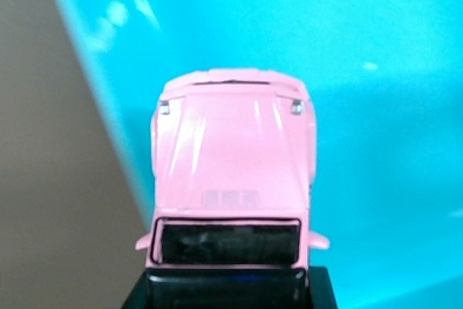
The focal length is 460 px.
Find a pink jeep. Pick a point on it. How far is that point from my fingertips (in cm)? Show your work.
Where the fingertips would meet: at (239, 290), depth ≈ 16.4 cm
Pink jeep: at (233, 129), depth ≈ 14.5 cm
Ahead = object depth - fingertip depth = 14.5 - 16.4 = -1.9 cm
Right of the fingertips ≈ 0.0 cm
Down from the fingertips ≈ -5.8 cm
Straight-line distance = sqrt(ahead^2 + right^2 + down^2) = sqrt((-1.9)^2 + 0.0^2 + (-5.8)^2) = 6.1 cm
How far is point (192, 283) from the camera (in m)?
0.13
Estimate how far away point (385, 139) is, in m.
0.28
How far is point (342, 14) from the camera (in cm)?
27.2
